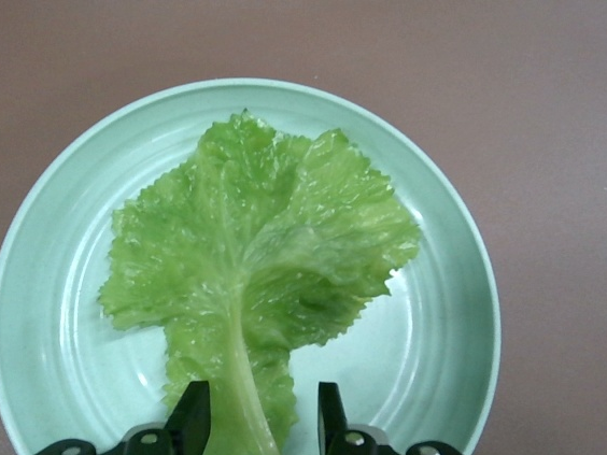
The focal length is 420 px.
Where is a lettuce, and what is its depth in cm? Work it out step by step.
Location: (255, 250)
Edges: (113, 241), (332, 337)
Apparent size = √((332 − 113)² + (337 − 241)²) = 239 px
Real size ≈ 10.2 cm
Distance = focal length × real size / apparent size = 420 × 10.2 / 239 = 17.9 cm
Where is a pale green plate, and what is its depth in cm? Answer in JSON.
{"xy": [412, 368], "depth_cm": 18.4}
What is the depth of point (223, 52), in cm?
22.3
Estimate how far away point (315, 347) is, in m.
0.180
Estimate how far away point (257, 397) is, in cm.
15.3
